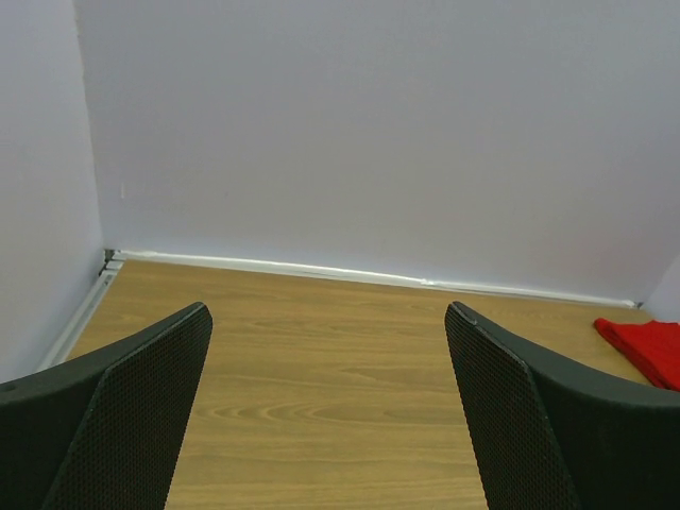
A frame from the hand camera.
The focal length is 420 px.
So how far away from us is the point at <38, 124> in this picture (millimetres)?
511 millimeters
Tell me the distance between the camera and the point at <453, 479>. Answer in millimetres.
484 millimeters
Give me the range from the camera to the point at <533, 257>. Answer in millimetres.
878 millimeters
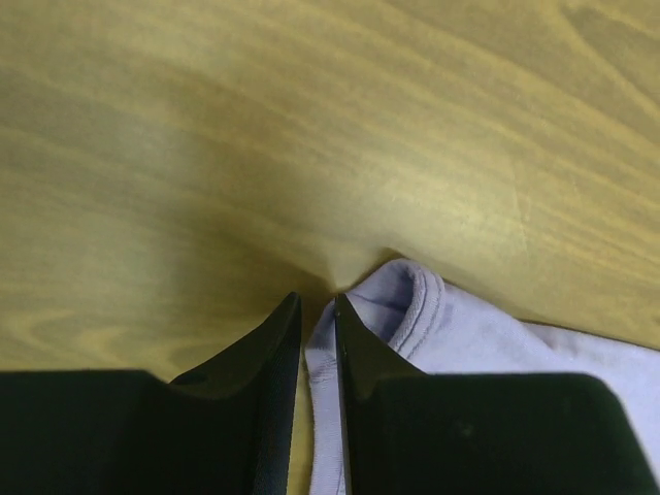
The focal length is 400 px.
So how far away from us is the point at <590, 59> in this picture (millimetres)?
150 millimeters
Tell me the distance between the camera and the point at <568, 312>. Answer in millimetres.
188 millimeters
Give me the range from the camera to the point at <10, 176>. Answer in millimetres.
119 millimeters
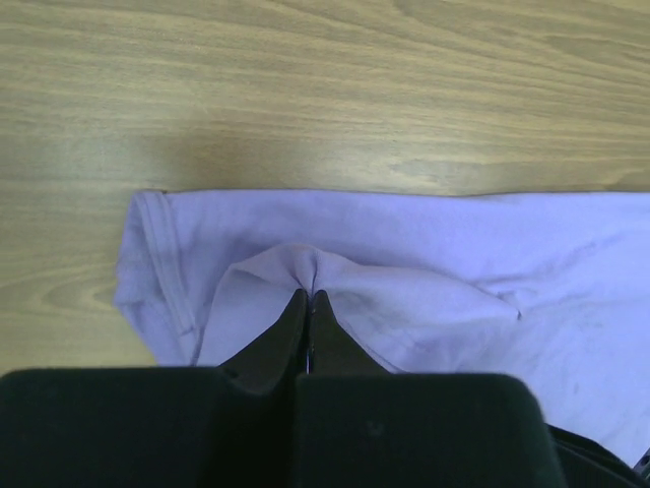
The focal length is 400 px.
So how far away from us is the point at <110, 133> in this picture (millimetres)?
198 millimeters
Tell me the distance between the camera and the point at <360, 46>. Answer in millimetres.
229 millimeters
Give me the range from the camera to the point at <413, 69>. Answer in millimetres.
242 millimeters
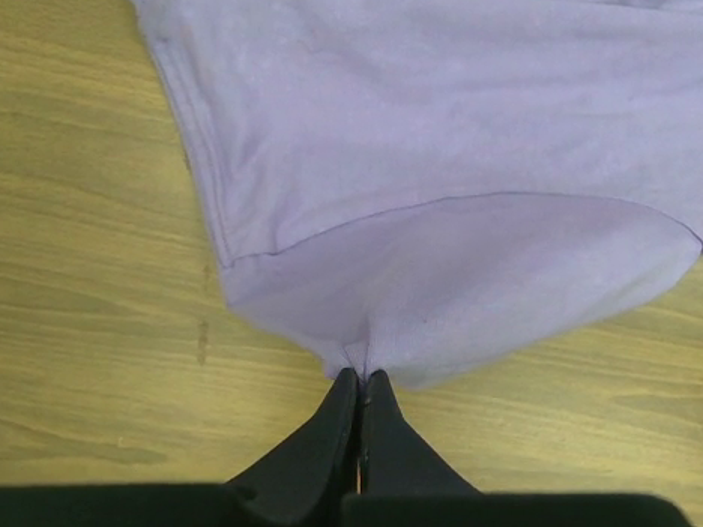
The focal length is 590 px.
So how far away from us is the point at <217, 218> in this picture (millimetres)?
300 millimeters
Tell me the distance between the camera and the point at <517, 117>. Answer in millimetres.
299 millimeters
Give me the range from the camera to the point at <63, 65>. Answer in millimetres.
303 millimeters
